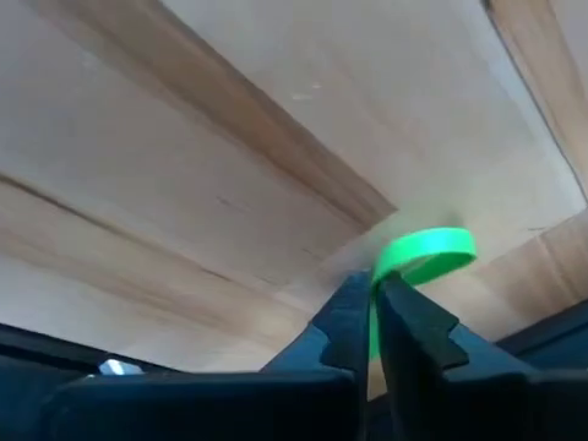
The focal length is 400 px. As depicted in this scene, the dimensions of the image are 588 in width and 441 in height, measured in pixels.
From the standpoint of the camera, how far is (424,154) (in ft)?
0.249

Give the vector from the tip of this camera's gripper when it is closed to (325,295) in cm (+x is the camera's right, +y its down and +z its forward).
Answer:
(-1.4, 0.2, 0.2)

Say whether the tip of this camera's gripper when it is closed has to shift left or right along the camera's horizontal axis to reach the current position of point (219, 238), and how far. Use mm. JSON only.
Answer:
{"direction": "left", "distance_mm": 39}

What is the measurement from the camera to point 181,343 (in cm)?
12.1

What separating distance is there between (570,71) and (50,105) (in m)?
0.086

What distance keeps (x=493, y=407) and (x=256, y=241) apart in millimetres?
60

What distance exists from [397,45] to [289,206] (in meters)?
0.038

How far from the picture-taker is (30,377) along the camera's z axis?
0.120 metres

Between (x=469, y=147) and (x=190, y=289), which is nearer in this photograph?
(x=469, y=147)

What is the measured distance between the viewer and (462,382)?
52 mm

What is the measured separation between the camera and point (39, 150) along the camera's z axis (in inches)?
2.78

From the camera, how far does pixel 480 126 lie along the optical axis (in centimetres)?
7.2

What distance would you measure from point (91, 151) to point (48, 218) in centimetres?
2.0

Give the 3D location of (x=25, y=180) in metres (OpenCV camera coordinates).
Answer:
(-0.047, -0.007, 0.075)

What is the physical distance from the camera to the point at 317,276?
4.02 inches

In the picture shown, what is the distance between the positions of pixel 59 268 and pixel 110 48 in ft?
0.179

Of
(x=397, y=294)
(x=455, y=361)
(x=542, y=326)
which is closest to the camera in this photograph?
(x=455, y=361)

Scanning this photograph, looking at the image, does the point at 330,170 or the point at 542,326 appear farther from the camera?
the point at 542,326

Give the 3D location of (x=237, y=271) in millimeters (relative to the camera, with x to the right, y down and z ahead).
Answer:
(-13, 12, 98)

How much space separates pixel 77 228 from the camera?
8.4 cm

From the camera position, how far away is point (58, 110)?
66mm

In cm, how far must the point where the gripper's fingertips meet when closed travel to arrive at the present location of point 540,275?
5.1

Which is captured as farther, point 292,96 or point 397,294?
point 397,294

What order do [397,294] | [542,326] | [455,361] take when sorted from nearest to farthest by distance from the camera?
[455,361]
[397,294]
[542,326]

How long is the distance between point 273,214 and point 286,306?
0.120 ft

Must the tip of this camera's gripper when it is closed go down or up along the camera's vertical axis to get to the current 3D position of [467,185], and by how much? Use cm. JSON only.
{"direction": "up", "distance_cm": 2.6}

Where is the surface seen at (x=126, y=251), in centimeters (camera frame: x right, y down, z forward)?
(-3.6, 0.7, 9.0)
